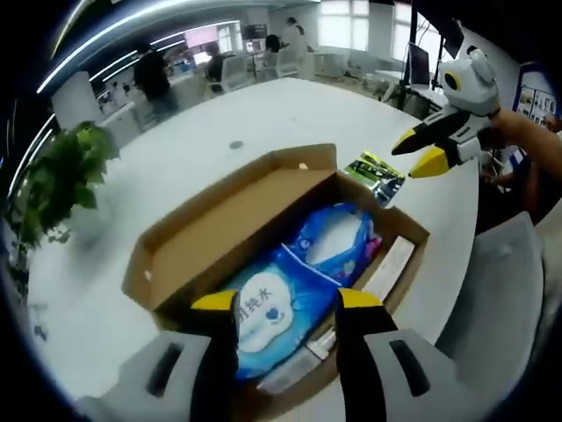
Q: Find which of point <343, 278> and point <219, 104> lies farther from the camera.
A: Point <219, 104>
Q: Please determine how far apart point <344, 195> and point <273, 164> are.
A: ~16.4 cm
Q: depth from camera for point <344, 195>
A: ~25.4 cm
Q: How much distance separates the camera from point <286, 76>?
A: ~259.8 cm
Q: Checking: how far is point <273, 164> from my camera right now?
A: ~35.7 cm
